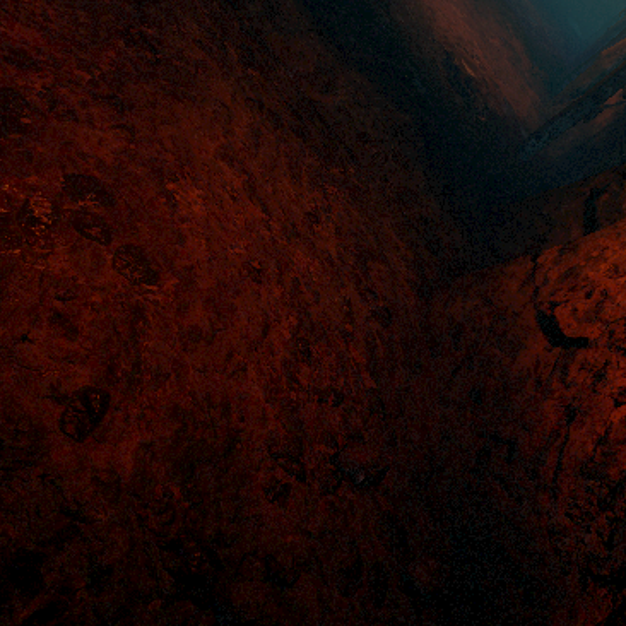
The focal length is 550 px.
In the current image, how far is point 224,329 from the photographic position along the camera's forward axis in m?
2.61

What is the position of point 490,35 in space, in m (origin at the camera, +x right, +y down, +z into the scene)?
(3.23, -5.02, 11.02)

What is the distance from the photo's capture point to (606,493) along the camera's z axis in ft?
7.95

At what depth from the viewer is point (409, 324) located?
12.9ft

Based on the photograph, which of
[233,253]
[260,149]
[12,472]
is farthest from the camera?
[260,149]

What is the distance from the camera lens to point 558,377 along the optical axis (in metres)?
3.21

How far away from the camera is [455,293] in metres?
4.04

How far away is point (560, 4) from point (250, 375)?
2543cm

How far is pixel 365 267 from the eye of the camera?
3.94 meters

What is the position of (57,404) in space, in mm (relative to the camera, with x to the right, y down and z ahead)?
(-925, 336, 1910)

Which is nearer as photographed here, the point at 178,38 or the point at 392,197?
the point at 178,38

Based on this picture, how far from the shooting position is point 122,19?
3622mm

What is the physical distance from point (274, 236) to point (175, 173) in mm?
718

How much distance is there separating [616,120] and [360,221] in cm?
674

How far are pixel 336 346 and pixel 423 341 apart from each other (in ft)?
3.03

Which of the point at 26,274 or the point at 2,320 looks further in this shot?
the point at 26,274

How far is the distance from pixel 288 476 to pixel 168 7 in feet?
10.8

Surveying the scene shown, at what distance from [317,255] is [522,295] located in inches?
54.1

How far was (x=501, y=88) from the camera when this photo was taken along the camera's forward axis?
9223mm

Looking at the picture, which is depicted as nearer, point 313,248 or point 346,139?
point 313,248

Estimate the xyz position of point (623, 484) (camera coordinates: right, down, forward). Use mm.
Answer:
(1364, 768, 2393)

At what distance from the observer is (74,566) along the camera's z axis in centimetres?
170

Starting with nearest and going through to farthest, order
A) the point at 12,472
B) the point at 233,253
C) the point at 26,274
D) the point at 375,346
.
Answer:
the point at 12,472 → the point at 26,274 → the point at 233,253 → the point at 375,346
